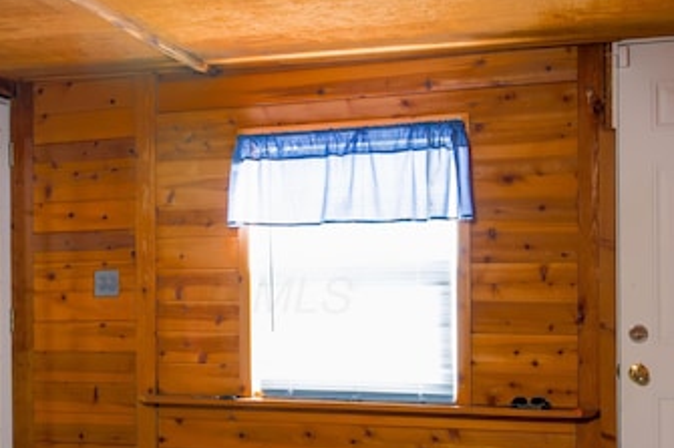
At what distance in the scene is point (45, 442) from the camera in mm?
4333

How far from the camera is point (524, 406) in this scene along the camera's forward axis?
3.86 metres

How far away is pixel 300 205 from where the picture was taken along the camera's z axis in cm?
407

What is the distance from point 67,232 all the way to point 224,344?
2.98ft

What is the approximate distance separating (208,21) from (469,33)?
3.20 ft

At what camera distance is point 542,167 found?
3.92 m

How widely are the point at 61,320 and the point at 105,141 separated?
839mm

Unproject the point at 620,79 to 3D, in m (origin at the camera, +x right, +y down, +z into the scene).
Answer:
(1.05, -0.54, 3.87)

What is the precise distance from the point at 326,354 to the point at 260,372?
311mm

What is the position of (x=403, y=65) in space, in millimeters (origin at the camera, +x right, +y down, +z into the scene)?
(261, -637, 4071)

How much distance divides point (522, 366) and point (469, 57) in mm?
1231

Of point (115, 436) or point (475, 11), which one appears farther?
point (115, 436)

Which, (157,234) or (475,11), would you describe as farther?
(157,234)

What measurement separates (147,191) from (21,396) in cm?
111

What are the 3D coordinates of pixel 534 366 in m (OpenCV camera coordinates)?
(0.76, 0.56, 3.88)

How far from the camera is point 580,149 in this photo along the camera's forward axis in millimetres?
3888

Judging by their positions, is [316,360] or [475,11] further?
[316,360]

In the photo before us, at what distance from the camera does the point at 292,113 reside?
4179mm

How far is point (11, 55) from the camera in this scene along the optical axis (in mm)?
3923

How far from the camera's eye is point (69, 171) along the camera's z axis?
439cm

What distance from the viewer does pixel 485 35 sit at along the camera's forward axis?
3793 mm
